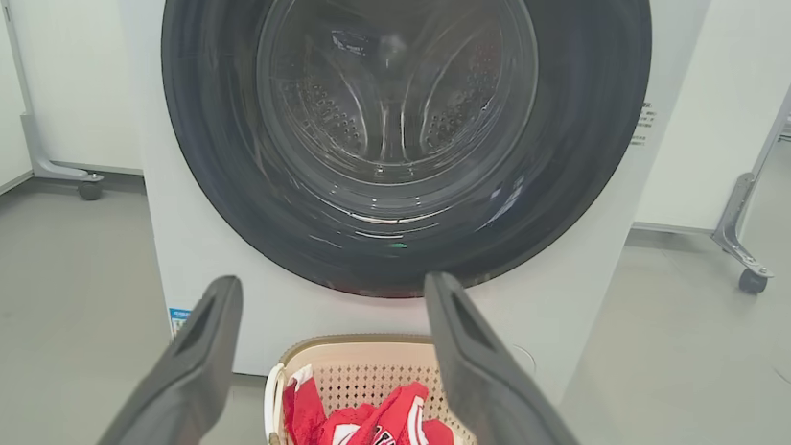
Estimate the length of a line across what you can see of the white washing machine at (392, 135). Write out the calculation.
Real size ≈ 59.9 cm
Edge pixels: (141, 135), (660, 135)
Apparent size = 660 − 141 = 519 px
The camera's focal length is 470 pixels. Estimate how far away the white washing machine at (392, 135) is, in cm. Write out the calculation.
Distance from the camera = focal length × real size / apparent size = 470 × 59.9 / 519 = 54.2 cm
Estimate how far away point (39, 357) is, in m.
0.695
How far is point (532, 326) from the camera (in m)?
0.630
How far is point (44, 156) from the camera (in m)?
1.223
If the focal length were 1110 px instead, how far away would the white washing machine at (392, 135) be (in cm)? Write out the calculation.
Distance from the camera = focal length × real size / apparent size = 1110 × 59.9 / 519 = 128.1 cm
